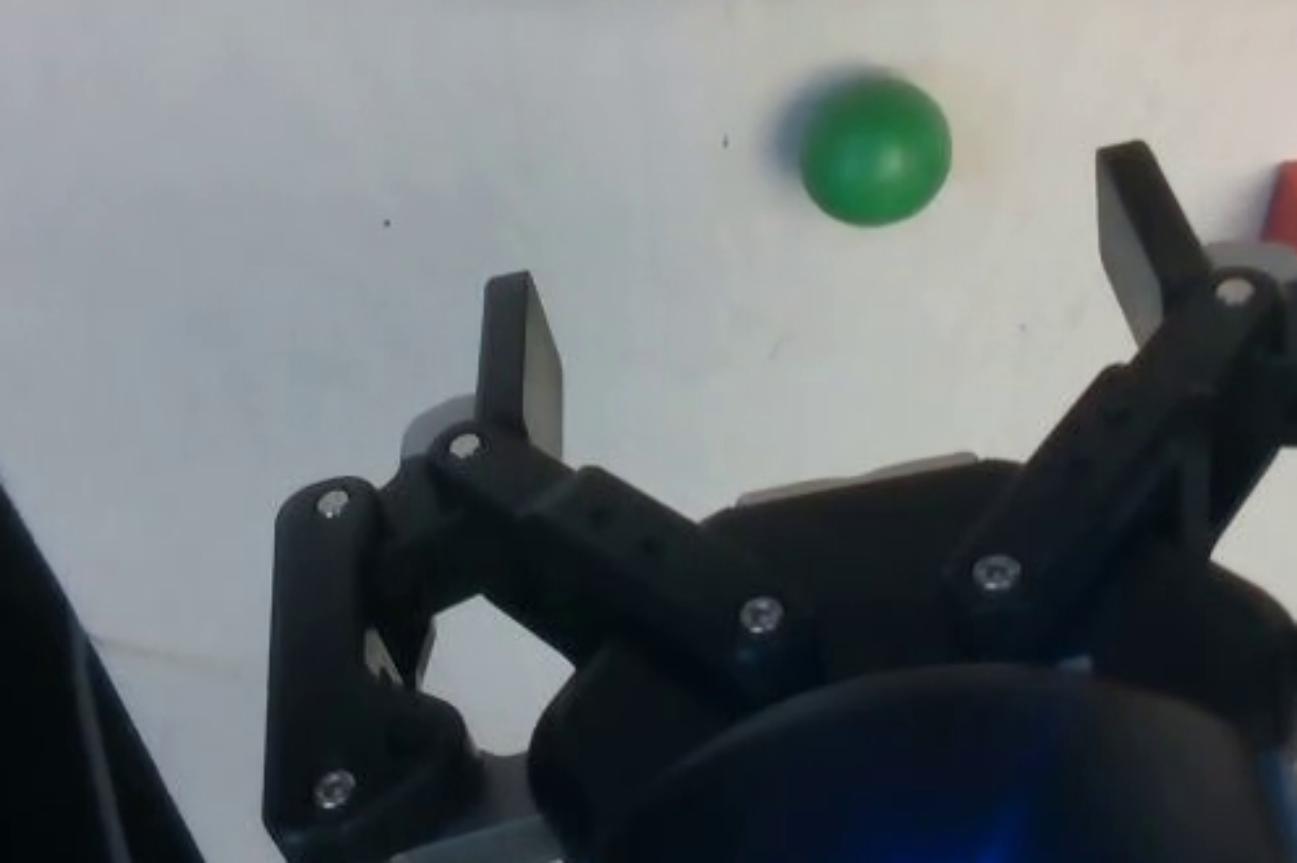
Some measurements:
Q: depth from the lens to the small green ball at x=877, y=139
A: About 44.7 centimetres from the camera.
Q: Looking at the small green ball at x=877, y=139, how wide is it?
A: Something like 4.2 centimetres.
